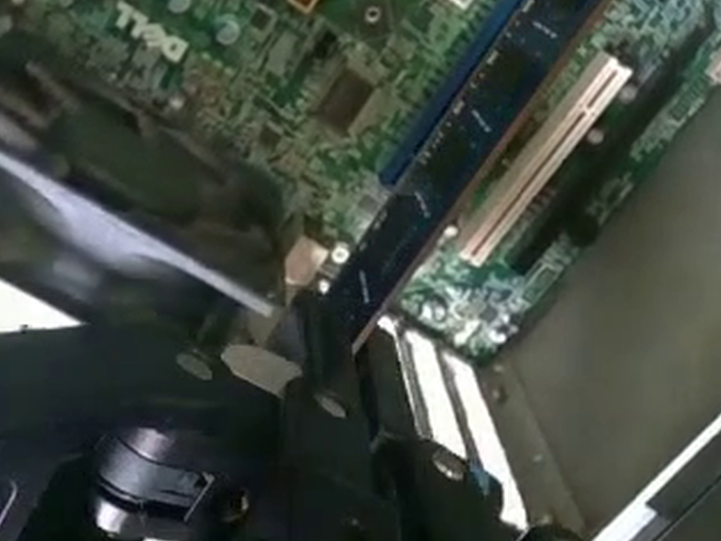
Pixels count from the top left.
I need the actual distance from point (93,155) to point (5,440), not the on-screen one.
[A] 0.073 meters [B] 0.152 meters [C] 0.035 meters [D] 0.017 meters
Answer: [B] 0.152 meters
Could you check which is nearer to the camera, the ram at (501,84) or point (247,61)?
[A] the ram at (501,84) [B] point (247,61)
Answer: [A] the ram at (501,84)
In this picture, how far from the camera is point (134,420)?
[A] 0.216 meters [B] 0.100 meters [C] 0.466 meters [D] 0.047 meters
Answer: [B] 0.100 meters
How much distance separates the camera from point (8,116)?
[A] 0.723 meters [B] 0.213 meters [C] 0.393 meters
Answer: [B] 0.213 meters
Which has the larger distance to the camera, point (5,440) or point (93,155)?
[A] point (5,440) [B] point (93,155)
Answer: [B] point (93,155)
